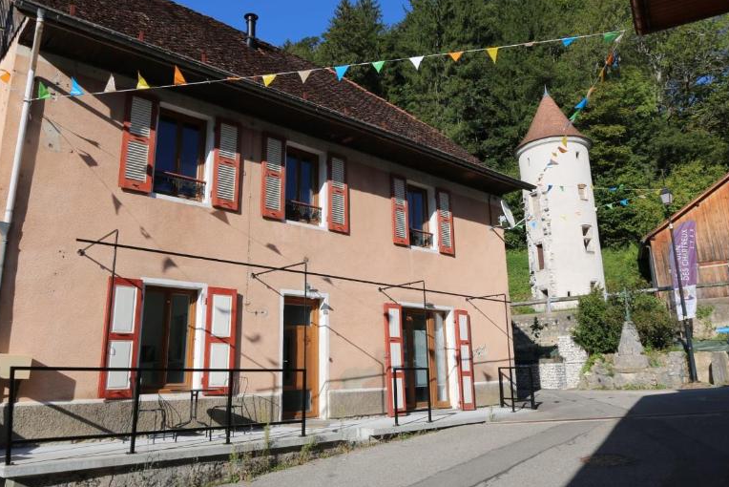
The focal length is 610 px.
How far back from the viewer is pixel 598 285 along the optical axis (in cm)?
2562

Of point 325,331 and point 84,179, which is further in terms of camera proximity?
point 325,331

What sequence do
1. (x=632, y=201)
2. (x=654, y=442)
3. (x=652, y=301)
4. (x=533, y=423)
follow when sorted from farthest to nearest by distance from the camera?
(x=632, y=201) → (x=652, y=301) → (x=533, y=423) → (x=654, y=442)

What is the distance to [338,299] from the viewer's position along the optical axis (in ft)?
34.9

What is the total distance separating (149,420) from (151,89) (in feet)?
15.0

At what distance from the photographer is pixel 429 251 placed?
12774 millimetres

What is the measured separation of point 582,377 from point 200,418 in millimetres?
13197

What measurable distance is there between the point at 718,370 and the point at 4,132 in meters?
16.8

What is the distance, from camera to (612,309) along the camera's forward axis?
19312 millimetres

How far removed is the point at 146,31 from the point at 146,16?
1171 mm

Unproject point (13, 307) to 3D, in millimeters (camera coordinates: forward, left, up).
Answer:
(7064, 4020, -733)

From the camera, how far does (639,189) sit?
1214 inches

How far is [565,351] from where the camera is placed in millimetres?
20507

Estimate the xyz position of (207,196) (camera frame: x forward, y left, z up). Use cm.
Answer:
(920, 237, 72)

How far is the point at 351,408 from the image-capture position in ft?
34.3

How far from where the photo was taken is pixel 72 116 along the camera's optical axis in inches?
314

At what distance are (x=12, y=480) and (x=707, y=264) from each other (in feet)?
87.7

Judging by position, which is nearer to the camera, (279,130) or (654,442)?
(654,442)

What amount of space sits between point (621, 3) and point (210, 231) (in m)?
37.2

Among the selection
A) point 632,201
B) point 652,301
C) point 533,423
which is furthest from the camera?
point 632,201

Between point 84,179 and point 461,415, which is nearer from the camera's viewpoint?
point 84,179

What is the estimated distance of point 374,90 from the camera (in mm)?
32064

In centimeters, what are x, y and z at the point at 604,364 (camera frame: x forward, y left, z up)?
(1778, -704, -353)
